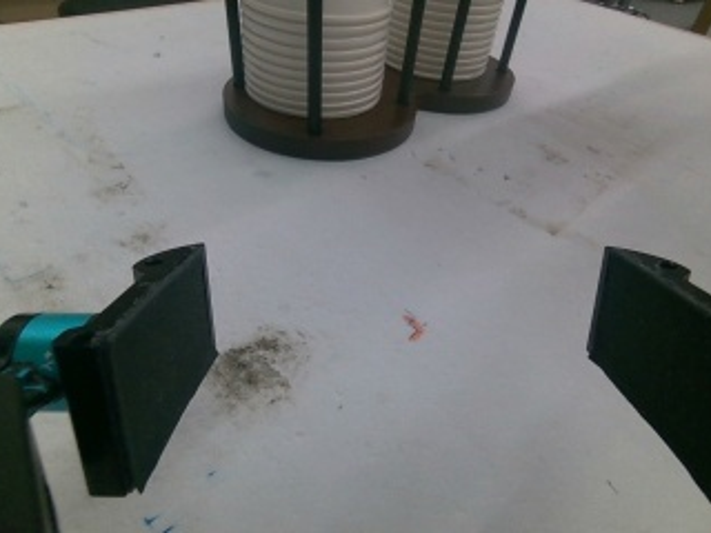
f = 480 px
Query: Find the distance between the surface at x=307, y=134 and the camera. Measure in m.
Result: 0.24m
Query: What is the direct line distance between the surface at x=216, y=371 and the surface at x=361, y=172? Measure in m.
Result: 0.13m
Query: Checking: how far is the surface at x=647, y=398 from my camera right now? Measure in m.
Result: 0.08m
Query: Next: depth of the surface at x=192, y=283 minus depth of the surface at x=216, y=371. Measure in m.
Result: -0.05m
